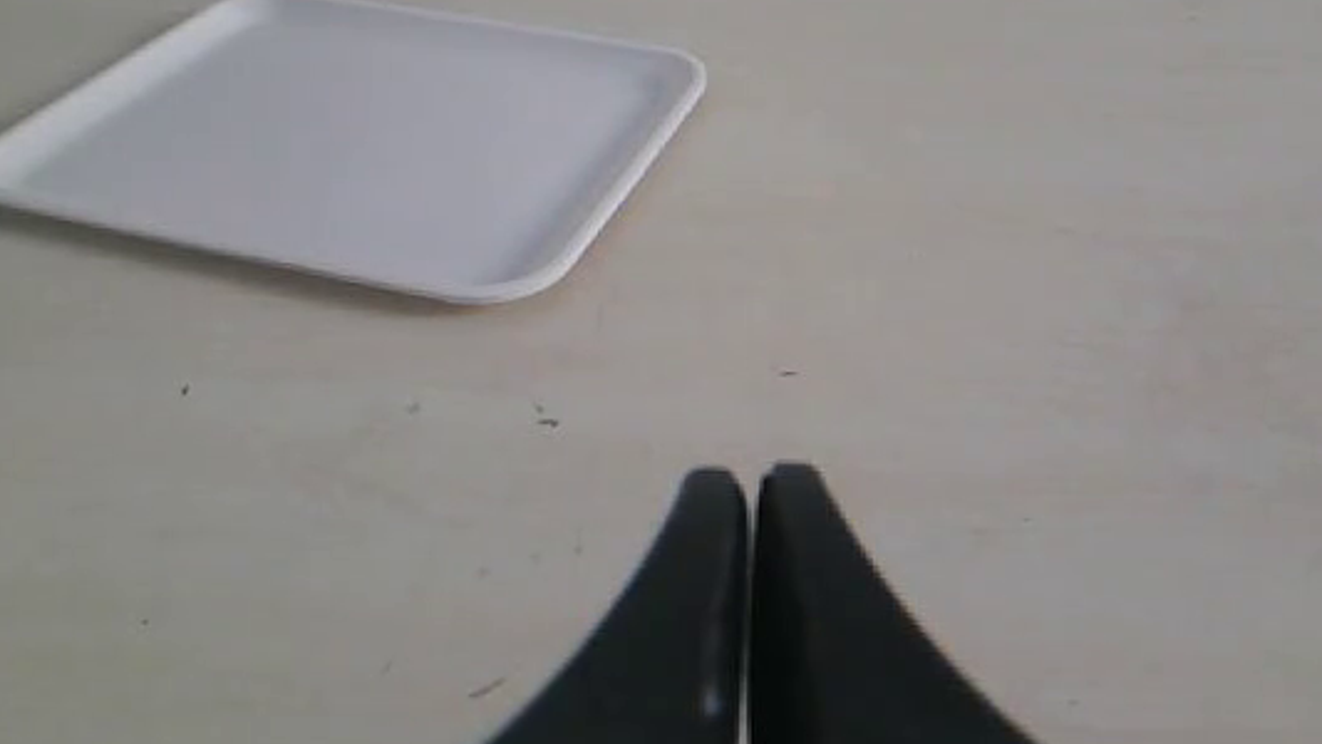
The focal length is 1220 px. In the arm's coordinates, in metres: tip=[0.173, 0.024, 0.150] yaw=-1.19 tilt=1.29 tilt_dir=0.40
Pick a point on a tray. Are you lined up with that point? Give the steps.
Tray: at (348, 142)
Spot straight below the gripper: below the picture
Offset right in the picture ≈ -0.181 m
Offset up in the picture ≈ 0.361 m
Picture right, in the arm's axes = (cos(yaw), sin(yaw)) = (cos(-1.19), sin(-1.19)) = (0.372, -0.928)
Picture up, in the arm's axes = (-sin(yaw), cos(yaw)) = (0.928, 0.372)
Move = offset right × picture right + offset up × picture up = -0.181 × (0.372, -0.928) + 0.361 × (0.928, 0.372) = (0.268, 0.302) m
New position = tip + move = (0.173, 0.024) + (0.268, 0.302) = (0.441, 0.326) m
Length of the move = √(0.268² + 0.302²) = 0.404 m
Lined up (within 0.02 m)? 0.404 ≥ 0.02, so no
